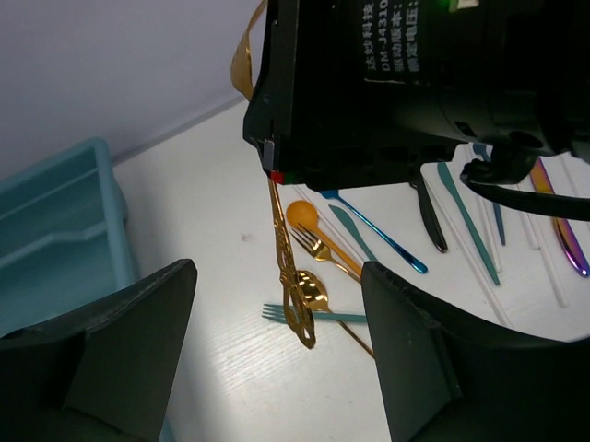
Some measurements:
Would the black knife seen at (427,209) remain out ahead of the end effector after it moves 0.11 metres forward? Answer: Yes
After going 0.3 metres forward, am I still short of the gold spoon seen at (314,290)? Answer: No
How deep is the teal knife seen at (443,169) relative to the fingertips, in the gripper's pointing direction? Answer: ~0.283 metres
